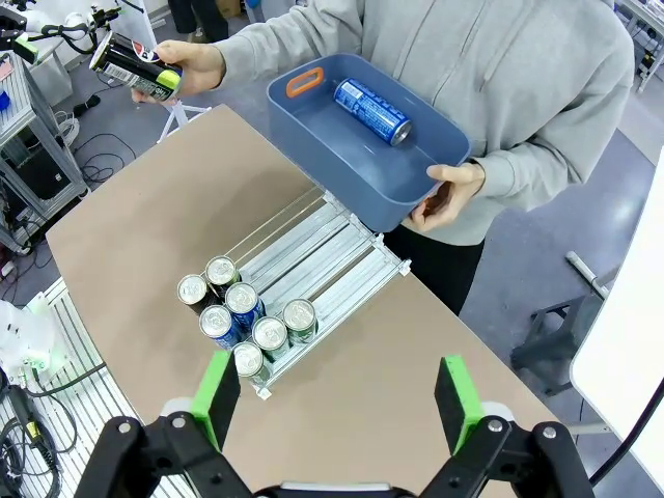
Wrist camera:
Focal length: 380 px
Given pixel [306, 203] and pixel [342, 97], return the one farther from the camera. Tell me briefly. That would be pixel [306, 203].
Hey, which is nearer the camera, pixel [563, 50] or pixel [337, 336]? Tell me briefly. It looks like pixel [563, 50] is nearer.
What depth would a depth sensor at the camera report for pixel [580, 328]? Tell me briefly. Close to 1200 millimetres.
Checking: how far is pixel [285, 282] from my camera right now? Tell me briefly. I'd estimate 721 millimetres.
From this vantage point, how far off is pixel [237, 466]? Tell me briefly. 583 millimetres.
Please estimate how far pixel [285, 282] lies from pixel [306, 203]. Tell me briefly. The distance is about 189 millimetres.
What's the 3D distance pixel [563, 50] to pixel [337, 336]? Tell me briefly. approx 604 millimetres
